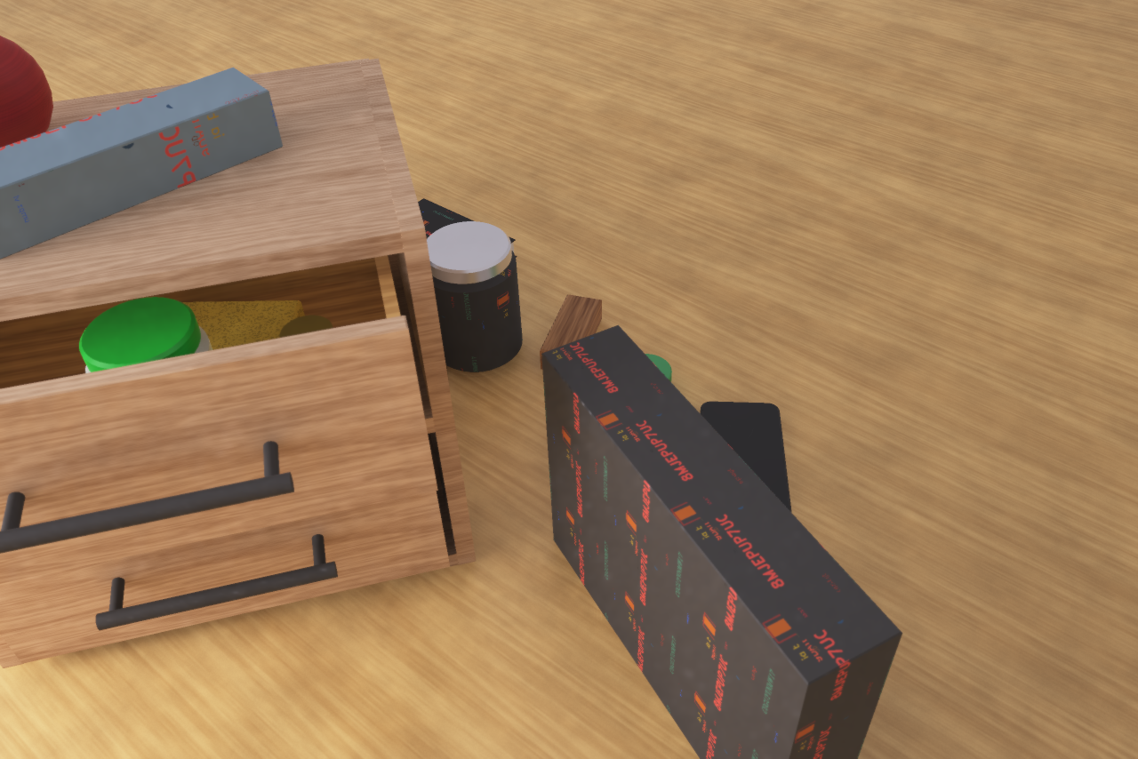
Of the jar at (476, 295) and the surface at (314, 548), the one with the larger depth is the jar at (476, 295).
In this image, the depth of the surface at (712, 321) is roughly 96cm.
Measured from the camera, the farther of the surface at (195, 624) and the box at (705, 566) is the surface at (195, 624).
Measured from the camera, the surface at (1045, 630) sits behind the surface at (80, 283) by 18cm.
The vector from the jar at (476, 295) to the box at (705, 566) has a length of 40cm.
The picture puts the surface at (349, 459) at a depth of 56cm.
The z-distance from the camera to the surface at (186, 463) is 53cm.
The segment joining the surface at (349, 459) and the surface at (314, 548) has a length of 13cm.
